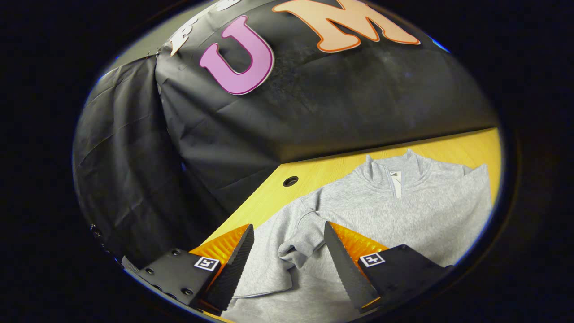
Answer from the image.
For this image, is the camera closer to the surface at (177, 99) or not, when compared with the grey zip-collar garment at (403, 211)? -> No.
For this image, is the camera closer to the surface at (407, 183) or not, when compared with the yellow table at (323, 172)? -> Yes.
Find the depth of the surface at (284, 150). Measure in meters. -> The depth is 0.527 meters.
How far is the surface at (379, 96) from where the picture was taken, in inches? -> Somewhere near 12.0 inches.
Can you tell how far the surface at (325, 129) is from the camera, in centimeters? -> Looks like 43.3 centimeters.
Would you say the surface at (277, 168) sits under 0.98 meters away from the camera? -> Yes.
